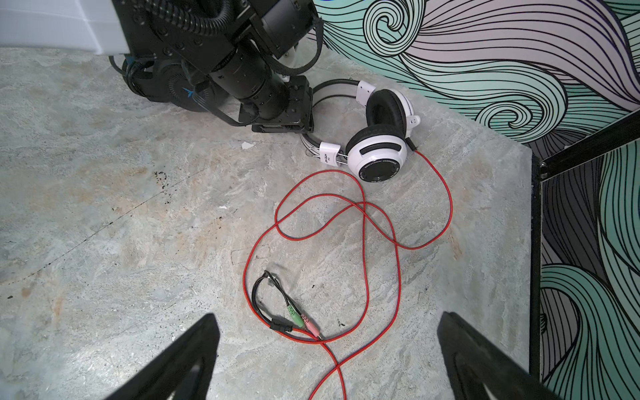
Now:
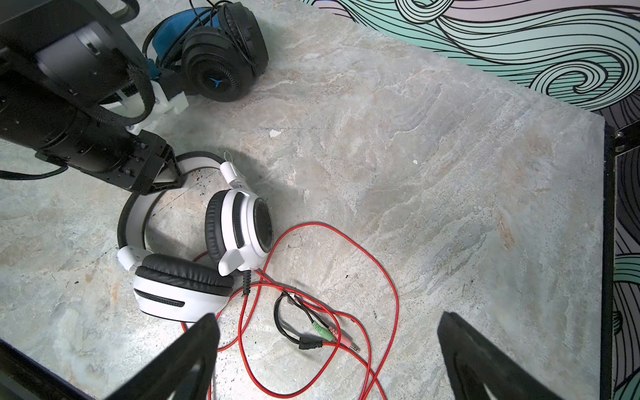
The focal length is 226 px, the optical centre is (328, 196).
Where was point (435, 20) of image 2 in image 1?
[398, 55]
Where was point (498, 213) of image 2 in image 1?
[448, 228]
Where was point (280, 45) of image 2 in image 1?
hidden
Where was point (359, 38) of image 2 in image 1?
[331, 63]
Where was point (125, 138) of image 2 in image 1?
moved
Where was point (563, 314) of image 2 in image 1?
[501, 317]
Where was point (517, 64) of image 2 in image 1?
[465, 99]
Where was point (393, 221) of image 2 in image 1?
[358, 233]
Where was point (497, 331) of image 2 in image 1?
hidden
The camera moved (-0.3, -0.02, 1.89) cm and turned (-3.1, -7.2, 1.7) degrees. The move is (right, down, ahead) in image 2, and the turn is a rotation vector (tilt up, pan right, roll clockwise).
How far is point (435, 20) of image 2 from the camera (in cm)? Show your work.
In image 1: (398, 55)
Lens distortion: small, but non-square pixels can throw off triangulation
Depth by eye ≈ 44.5 cm
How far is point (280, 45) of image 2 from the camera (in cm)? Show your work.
In image 1: hidden, so can't triangulate
Depth by eye ≈ 45.8 cm
